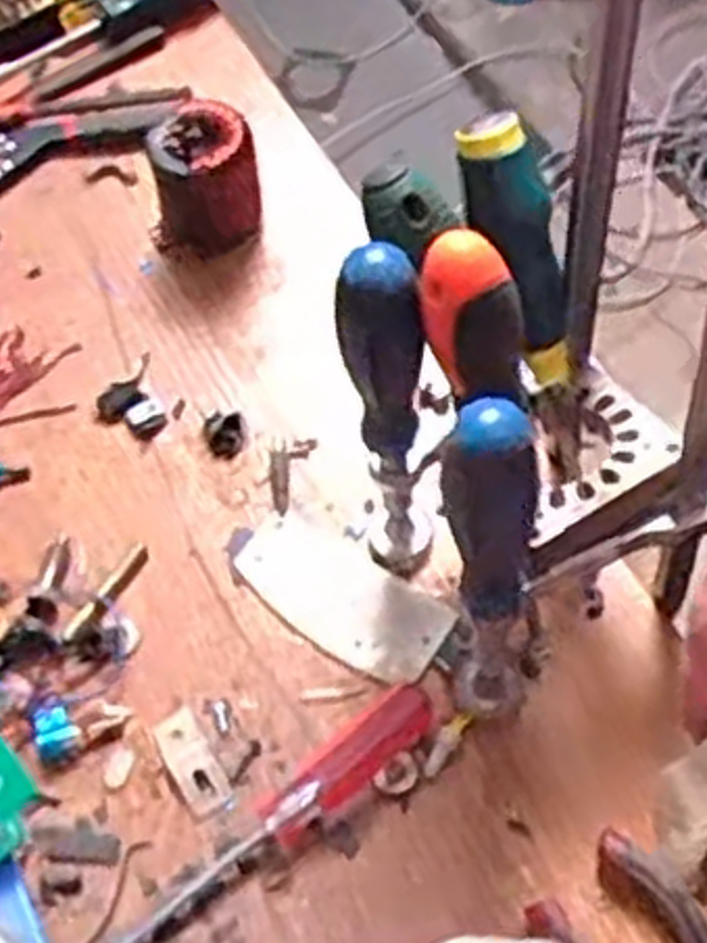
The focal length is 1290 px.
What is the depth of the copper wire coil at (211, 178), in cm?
66.2
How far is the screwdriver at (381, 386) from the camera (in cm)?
50.7
